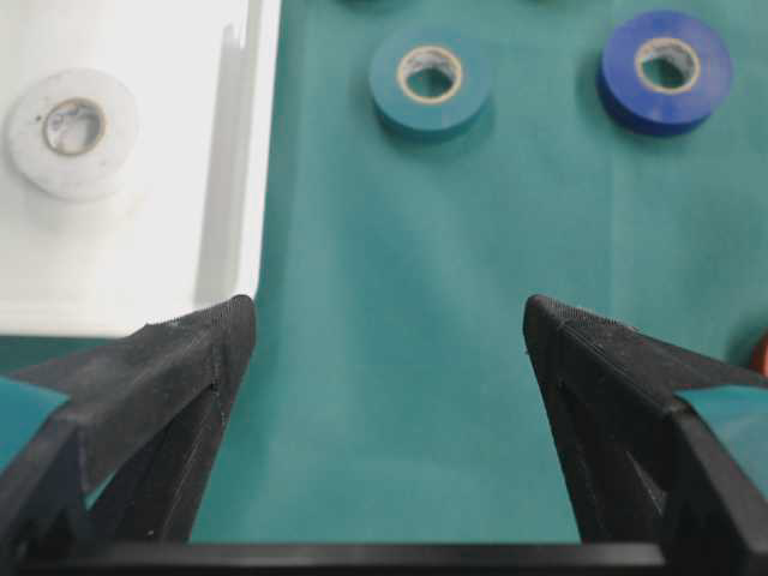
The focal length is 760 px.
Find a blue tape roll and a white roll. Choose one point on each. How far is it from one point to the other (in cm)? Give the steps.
Blue tape roll: at (649, 108), depth ≈ 44.1 cm
White roll: at (73, 129), depth ≈ 45.0 cm
Gap in the image plane ≈ 33.7 cm
Depth gap = 45.0 - 44.1 = 0.9 cm
Distance = √(gap in the image plane² + depth gap²) = √(33.7² + 0.9²) = 33.7 cm
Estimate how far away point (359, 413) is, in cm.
41.3
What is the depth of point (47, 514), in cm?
9.0
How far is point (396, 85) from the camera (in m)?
0.450
